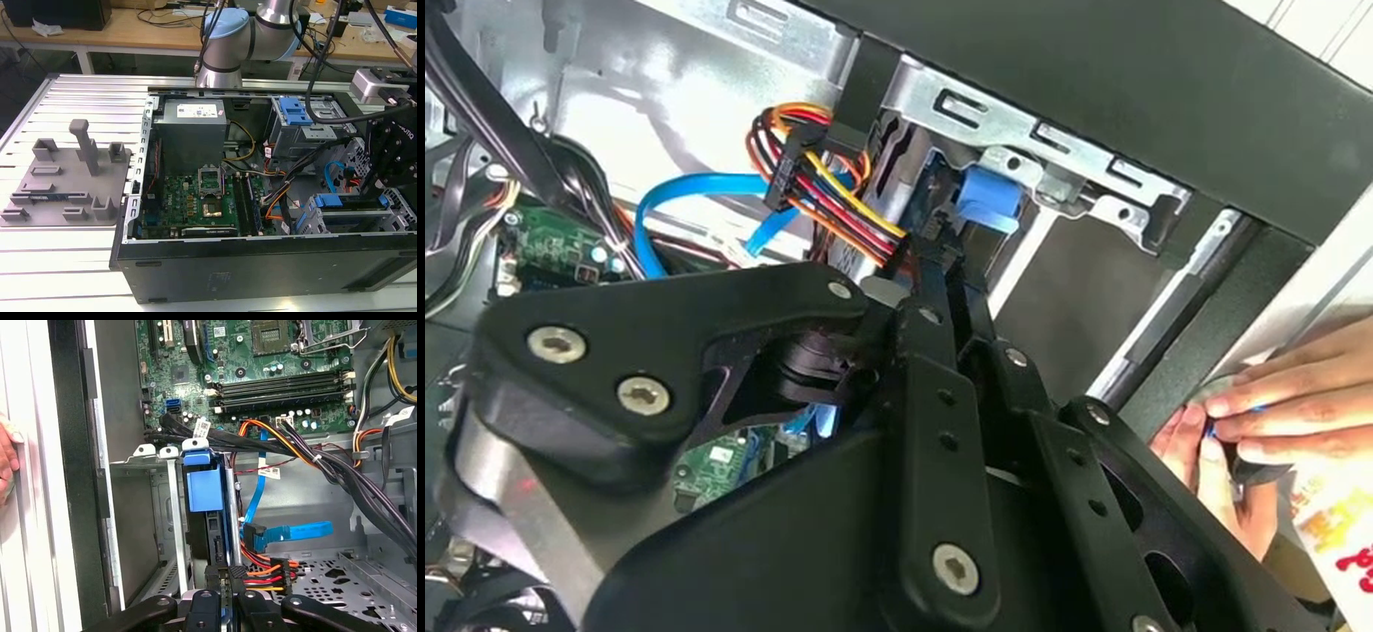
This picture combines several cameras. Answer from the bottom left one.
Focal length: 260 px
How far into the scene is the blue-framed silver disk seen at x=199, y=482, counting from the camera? I'd say 16.8cm.
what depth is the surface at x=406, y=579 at Its depth is about 23.5cm.
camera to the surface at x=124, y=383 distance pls Somewhere near 26.1cm.
